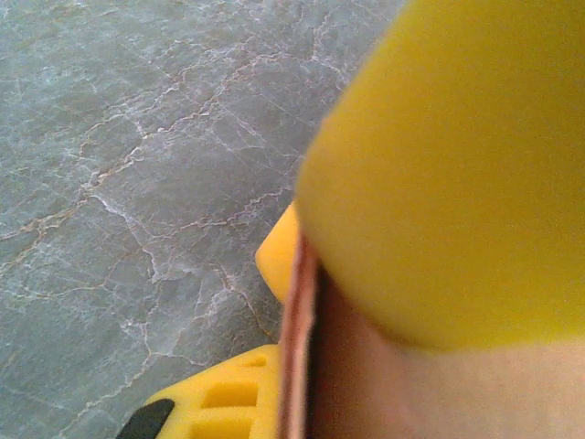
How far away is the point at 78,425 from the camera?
3.67 inches

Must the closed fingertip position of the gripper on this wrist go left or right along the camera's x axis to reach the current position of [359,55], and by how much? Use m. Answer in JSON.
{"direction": "right", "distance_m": 0.044}

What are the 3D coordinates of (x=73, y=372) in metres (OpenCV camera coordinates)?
(-0.059, 0.042, 0.099)

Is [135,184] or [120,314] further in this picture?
[135,184]

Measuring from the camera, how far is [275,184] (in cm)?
15.4

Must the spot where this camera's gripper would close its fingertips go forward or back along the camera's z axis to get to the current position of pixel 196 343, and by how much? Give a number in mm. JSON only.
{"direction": "forward", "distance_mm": 19}

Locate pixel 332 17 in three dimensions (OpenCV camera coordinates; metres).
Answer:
(0.030, -0.136, 0.241)

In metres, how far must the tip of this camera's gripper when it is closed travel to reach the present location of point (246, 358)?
0.02

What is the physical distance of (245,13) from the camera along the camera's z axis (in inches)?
8.36

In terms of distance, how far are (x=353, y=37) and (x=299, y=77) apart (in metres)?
0.07

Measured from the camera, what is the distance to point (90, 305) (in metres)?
0.11

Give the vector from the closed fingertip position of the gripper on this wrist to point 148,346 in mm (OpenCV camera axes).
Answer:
(-43, 3, 14)

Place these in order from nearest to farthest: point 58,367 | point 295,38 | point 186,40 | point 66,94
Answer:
point 58,367
point 66,94
point 186,40
point 295,38

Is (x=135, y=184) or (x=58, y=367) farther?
(x=135, y=184)

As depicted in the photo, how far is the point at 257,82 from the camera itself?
7.23 inches

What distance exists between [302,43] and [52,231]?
0.558 ft

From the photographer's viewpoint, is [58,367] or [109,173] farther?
[109,173]

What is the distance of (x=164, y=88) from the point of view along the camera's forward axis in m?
0.16

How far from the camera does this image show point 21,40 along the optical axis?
152 millimetres

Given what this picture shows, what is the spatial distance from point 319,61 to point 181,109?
0.09 meters

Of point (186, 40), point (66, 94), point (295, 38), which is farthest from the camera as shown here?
point (295, 38)

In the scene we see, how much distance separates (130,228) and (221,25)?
0.446ft

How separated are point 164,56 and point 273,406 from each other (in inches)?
6.63

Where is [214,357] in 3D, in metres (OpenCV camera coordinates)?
(-0.023, 0.043, 0.112)

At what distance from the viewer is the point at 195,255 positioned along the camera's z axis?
12.7 centimetres

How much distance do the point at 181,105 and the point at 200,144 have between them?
0.02 metres

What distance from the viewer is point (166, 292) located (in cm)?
11.7
